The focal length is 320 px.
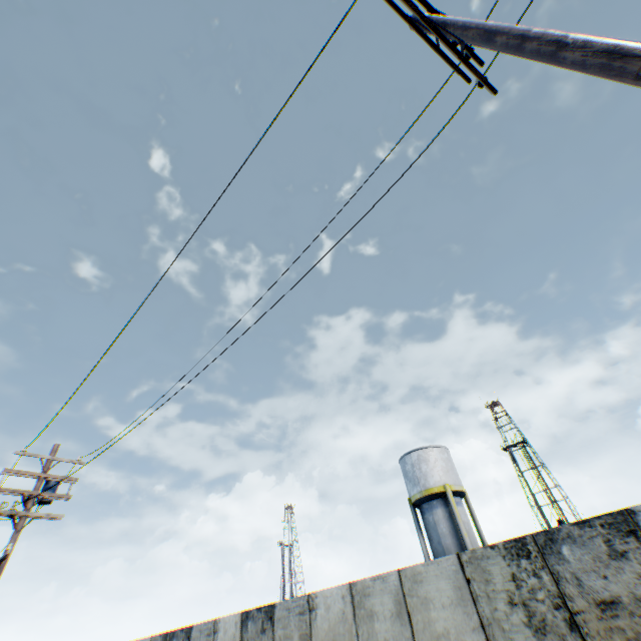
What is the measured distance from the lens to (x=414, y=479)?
79.3 ft

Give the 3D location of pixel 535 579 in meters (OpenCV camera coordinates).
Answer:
(3.03, 3.65, 4.52)

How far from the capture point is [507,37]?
10.2 feet

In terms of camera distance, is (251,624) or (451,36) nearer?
(451,36)

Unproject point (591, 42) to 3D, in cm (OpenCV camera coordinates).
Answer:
(197, -202, 233)

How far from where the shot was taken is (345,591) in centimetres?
639

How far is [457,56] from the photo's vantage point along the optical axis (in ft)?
14.4

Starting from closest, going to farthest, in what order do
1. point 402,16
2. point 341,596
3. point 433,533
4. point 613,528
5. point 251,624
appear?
point 613,528 < point 402,16 < point 341,596 < point 251,624 < point 433,533

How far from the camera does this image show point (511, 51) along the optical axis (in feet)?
10.1

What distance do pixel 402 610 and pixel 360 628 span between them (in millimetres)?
1008

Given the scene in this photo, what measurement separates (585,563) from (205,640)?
939 cm

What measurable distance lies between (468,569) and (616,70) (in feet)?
21.0

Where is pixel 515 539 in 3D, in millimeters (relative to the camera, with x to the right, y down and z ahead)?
(2956, 3321, 4863)

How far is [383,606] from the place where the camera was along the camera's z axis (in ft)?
18.9

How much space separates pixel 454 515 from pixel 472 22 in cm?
2555

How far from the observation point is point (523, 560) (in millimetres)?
4695

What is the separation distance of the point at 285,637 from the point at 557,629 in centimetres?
544

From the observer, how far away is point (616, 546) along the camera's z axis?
4.12 metres

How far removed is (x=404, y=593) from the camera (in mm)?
5617

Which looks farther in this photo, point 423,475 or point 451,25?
point 423,475

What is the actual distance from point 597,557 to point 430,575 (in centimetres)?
249

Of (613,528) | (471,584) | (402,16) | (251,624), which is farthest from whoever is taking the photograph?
(251,624)
